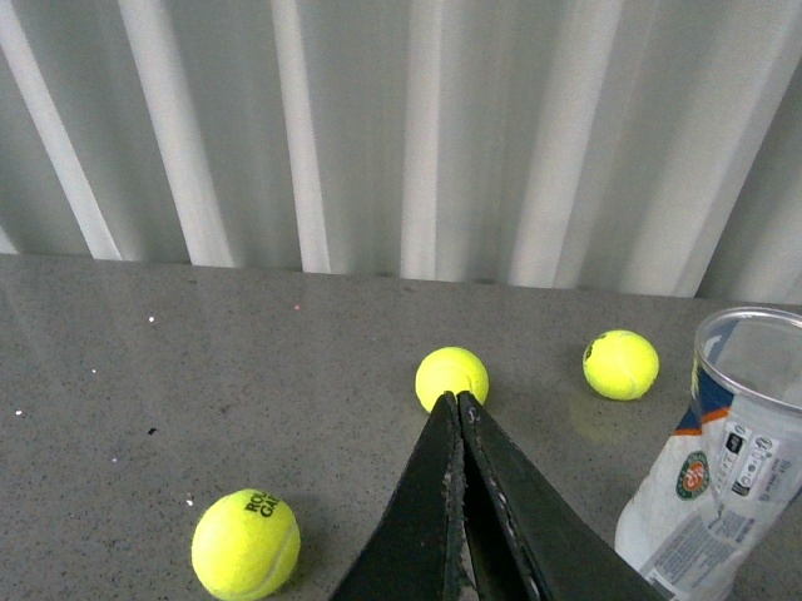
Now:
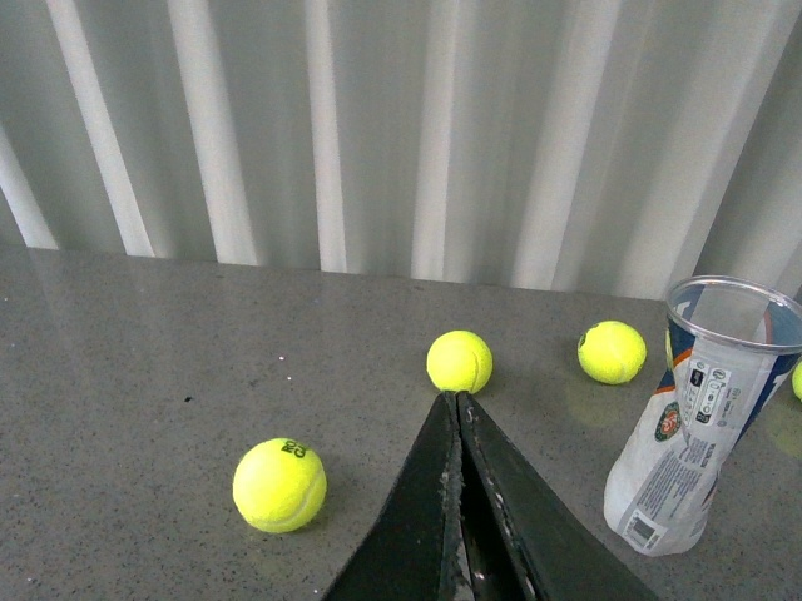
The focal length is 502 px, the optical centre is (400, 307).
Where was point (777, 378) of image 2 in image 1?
out of view
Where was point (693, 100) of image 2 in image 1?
[712, 78]
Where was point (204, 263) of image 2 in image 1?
[176, 266]
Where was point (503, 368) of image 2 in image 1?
[500, 383]
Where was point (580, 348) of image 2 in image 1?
[586, 361]
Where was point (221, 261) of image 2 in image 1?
[194, 262]
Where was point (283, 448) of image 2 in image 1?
[248, 506]
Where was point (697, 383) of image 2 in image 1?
[734, 449]
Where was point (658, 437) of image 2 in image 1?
[681, 493]
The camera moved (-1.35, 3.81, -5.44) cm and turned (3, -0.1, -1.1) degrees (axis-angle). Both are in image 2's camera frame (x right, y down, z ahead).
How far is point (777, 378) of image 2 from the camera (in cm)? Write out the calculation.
Same point in image 1: out of view, so can't triangulate
Estimated depth ~ 26.9 cm
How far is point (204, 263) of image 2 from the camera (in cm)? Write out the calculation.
Same point in image 1: (176, 266)
Lens distortion: small
With the camera's turn undone = (176, 266) rotated by (-3, 0.1, 1.1) degrees = (178, 288)
Disparity in x = 178 - 204 = -26 px
Pixels from centre = 178 - 400 = -222 px
Depth = (focal length * move right - pixels from centre * move ahead) / disparity = (502 * (-1.35) - (-222) * (-5.44)) / (-26) = (-677.7 - 1207.68) / (-26) = -1885.38 / (-26) = 72.5 cm
